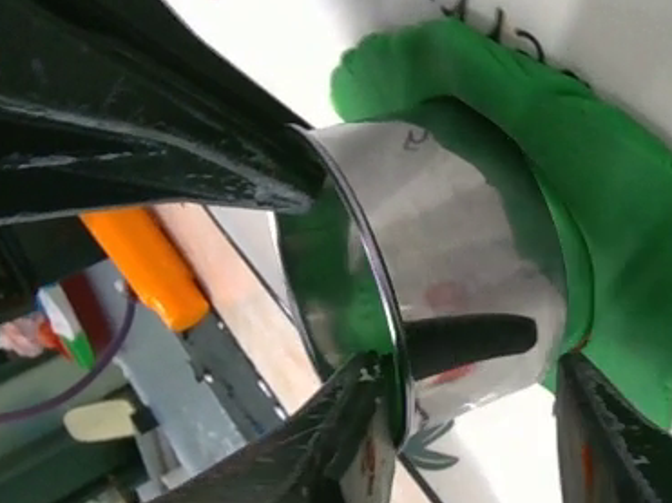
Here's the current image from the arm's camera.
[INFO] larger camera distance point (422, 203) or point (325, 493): point (422, 203)
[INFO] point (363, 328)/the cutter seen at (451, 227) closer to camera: the cutter seen at (451, 227)
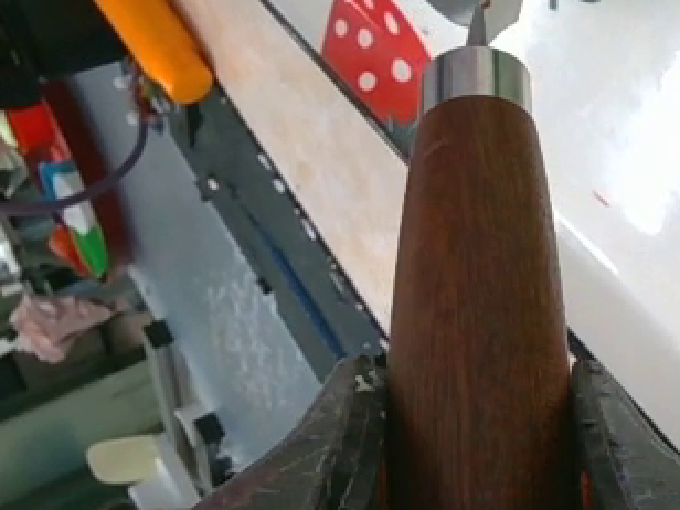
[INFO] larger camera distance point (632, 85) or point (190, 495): point (190, 495)
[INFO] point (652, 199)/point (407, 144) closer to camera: point (652, 199)
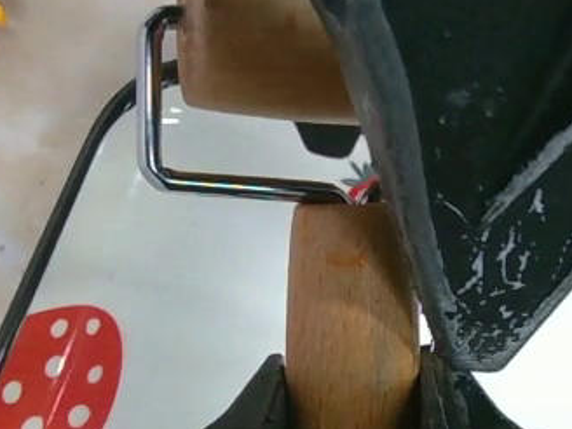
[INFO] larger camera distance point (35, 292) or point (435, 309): point (35, 292)
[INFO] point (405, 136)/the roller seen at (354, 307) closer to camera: point (405, 136)
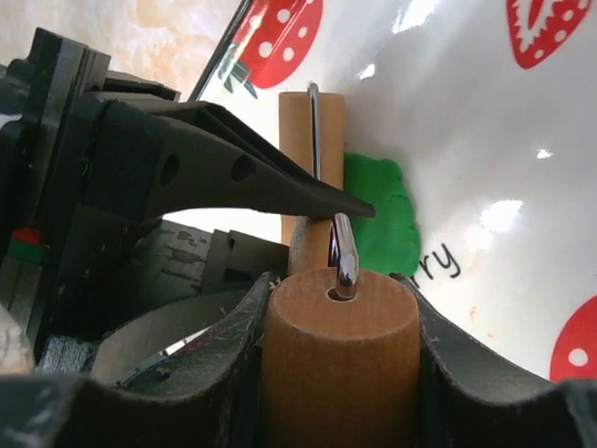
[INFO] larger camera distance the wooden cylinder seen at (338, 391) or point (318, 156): point (318, 156)
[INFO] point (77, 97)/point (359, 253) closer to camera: point (77, 97)
